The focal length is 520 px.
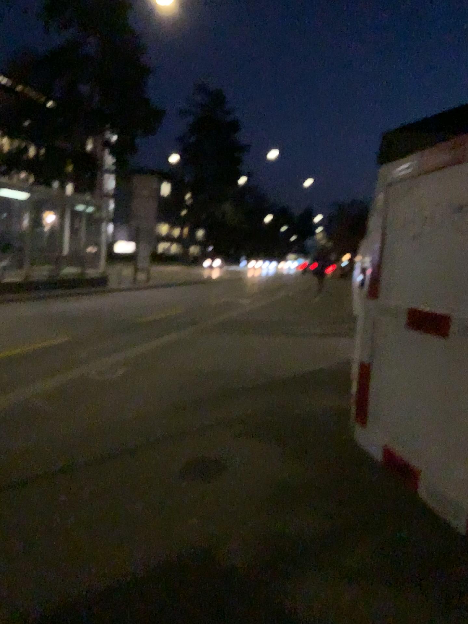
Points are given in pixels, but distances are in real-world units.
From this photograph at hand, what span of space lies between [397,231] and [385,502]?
5.79 feet

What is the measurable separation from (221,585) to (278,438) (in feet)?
6.30

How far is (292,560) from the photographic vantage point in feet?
7.87

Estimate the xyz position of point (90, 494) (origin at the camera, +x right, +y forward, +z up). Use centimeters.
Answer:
(-79, 292, -105)

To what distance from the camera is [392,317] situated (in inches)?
143

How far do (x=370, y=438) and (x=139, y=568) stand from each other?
85.1 inches

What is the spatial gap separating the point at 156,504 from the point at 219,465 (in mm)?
687

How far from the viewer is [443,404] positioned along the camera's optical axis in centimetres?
294

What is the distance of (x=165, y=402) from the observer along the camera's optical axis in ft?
15.8

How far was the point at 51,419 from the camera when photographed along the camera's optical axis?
4152mm

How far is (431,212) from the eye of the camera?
10.5 ft

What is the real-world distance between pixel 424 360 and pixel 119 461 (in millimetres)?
2028

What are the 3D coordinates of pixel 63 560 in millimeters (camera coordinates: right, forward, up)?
(-737, 2277, -1110)

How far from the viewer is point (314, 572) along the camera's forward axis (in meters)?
2.31

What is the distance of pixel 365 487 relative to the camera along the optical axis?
3242 mm

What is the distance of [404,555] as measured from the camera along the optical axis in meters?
2.51

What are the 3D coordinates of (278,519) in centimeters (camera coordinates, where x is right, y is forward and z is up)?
(24, 278, -114)
